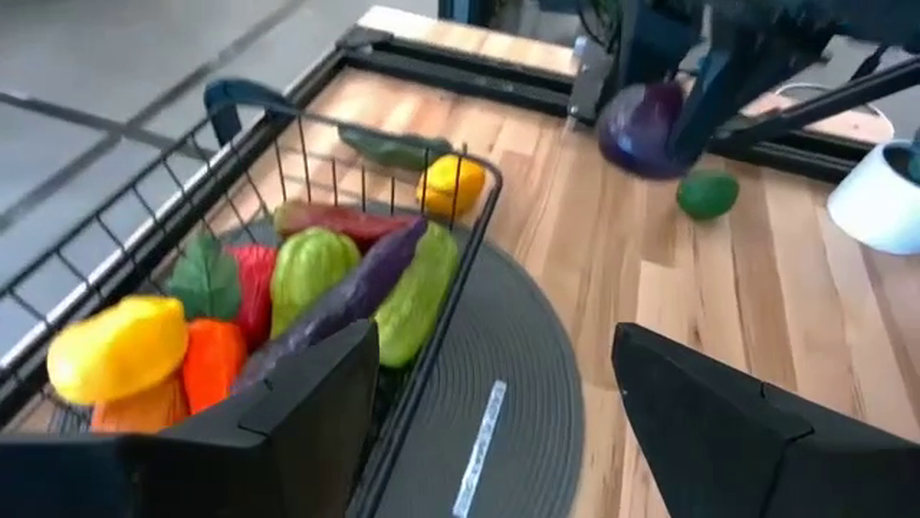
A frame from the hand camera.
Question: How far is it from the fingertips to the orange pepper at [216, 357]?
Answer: 239 millimeters

